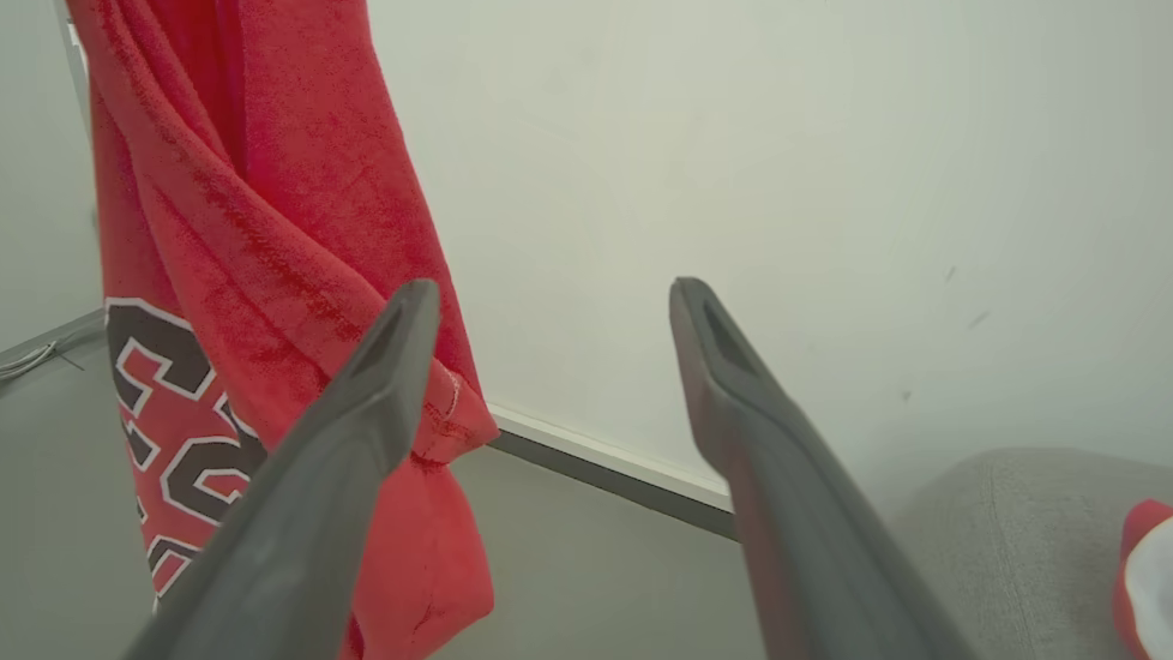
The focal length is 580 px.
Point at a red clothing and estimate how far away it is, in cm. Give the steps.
Position in the image: (268, 232)
Endpoints: (105, 287), (429, 220)
Span in the image = √((429 − 105)² + (287 − 220)²) = 331 px
True span ≈ 9.3 cm
Distance = focal length × true span / span in the image = 580 × 9.3 / 331 = 16.3 cm
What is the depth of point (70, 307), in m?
0.840
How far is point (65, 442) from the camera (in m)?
0.751
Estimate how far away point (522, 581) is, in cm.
63.1
